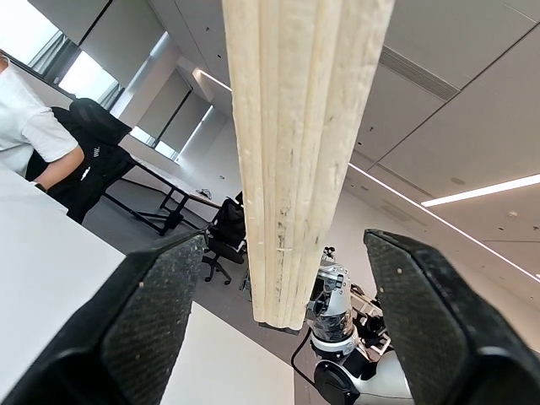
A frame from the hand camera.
1. Is the spot at (50, 154) at less than 200 cm from the camera?
a) Yes b) No
a) Yes
2. Is the spot at (271, 267) at less than 21 cm from the camera?
a) Yes b) No
a) Yes
3. Is the spot at (430, 260) at less than 10 cm from the camera?
a) Yes b) No
a) Yes
4. Is the spot at (261, 67) at less than 5 cm from the camera?
a) No b) Yes
a) No
5. Is the spot at (262, 302) at less than 34 cm from the camera?
a) No b) Yes
b) Yes
6. Is the spot at (163, 341) at less than 10 cm from the camera?
a) Yes b) No
a) Yes
